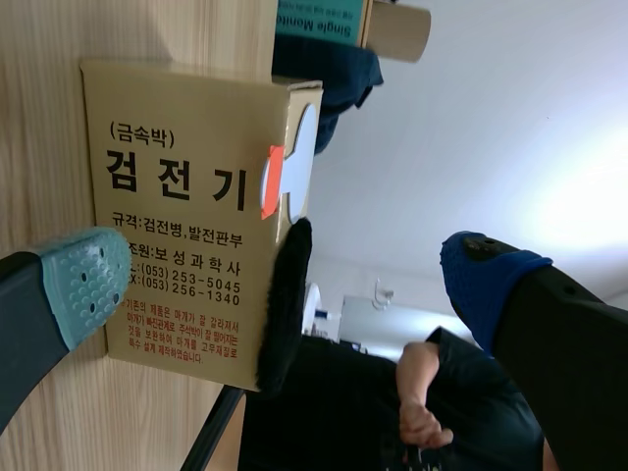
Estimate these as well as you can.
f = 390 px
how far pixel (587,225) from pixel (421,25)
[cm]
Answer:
143.5 cm
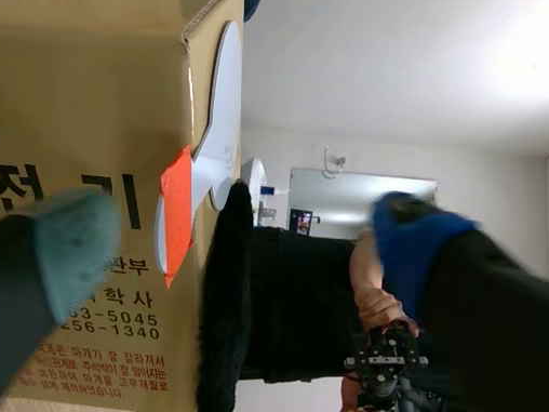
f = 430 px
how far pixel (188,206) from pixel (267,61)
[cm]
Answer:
173.4 cm
